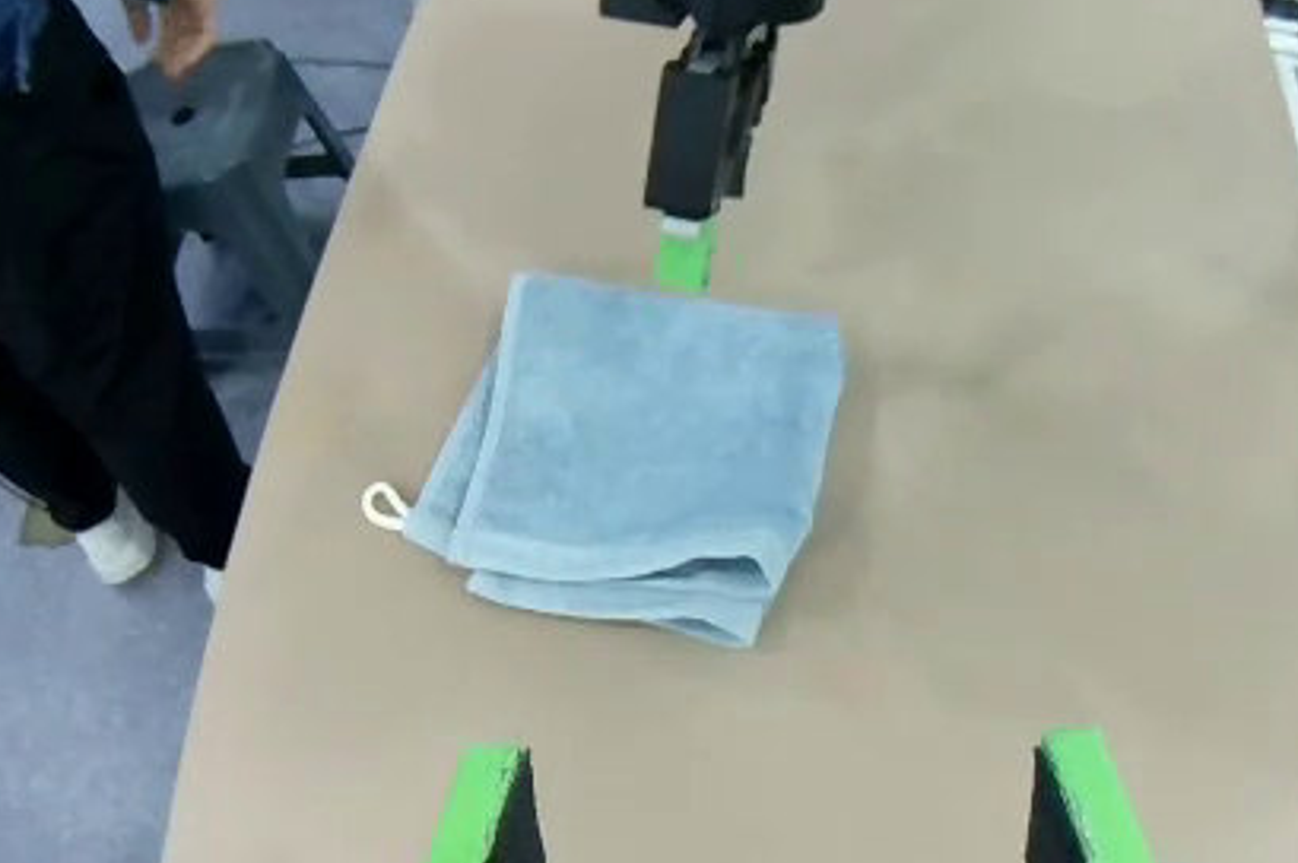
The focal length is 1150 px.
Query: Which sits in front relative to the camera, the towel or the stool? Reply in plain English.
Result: The nearer to the camera, of the towel and the stool, is the towel.
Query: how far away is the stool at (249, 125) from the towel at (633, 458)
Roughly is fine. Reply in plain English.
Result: The distance from the towel to the stool is 42 inches.
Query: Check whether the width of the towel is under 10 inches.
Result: yes
